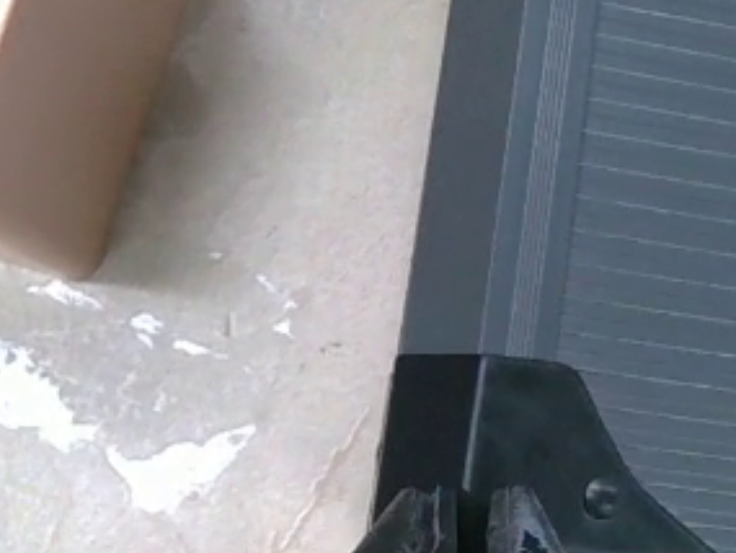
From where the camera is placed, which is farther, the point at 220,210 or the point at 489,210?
the point at 220,210

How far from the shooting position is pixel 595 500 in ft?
0.483

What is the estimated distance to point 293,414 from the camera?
0.827 ft

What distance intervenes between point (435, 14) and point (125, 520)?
134 millimetres

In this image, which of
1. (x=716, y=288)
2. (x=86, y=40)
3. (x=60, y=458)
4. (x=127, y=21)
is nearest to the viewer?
(x=716, y=288)

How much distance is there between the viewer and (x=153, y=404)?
253 millimetres

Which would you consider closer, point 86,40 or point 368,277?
point 86,40

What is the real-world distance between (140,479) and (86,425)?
0.055 ft

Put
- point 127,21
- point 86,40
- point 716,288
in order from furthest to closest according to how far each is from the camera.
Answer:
point 127,21 → point 86,40 → point 716,288

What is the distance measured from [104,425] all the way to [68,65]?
0.279 feet

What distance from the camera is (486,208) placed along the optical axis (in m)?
0.155

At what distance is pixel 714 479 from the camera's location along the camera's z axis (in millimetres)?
147

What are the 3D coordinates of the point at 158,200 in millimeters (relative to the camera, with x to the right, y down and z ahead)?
(-46, -17, 259)

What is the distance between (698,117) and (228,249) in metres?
0.129

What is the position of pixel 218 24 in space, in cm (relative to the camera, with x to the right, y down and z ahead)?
(-3.3, -5.7, 26.4)

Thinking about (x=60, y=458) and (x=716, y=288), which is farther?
(x=60, y=458)

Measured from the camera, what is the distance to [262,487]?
9.84 inches

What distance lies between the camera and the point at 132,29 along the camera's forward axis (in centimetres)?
23.2

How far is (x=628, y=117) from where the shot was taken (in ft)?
0.510

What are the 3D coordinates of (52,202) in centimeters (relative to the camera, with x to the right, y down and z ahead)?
(-5.7, -1.3, 21.4)

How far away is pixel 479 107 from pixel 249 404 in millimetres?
114

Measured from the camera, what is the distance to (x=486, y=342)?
0.500 ft
